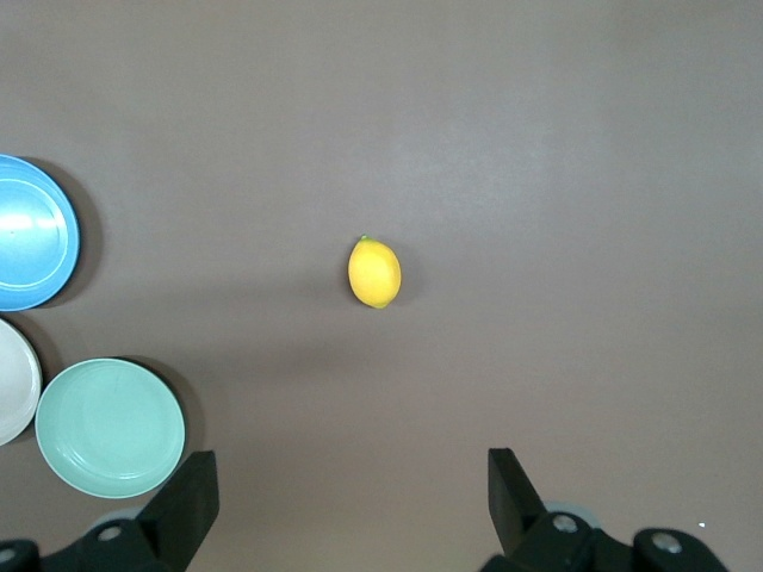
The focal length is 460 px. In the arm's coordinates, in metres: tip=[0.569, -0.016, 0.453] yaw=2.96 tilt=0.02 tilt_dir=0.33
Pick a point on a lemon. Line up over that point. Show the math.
Lemon: pixel (376, 273)
Going straight down, the gripper lands at: (377, 295)
Offset right in the picture ≈ -0.001 m
Offset up in the picture ≈ 0.027 m
Picture right, in the arm's axes = (cos(yaw), sin(yaw)) = (cos(2.96), sin(2.96)) = (-0.984, 0.181)
Picture up, in the arm's axes = (-sin(yaw), cos(yaw)) = (-0.181, -0.984)
Move = offset right × picture right + offset up × picture up = -0.001 × (-0.984, 0.181) + 0.027 × (-0.181, -0.984) = (-0.004, -0.027) m
New position = tip + move = (0.569, -0.016) + (-0.004, -0.027) = (0.565, -0.043) m
Distance to move = √((-0.004)² + (-0.027)²) = 0.027 m
Lined up before moving (within 0.02 m)? 0.027 ≥ 0.02, so no
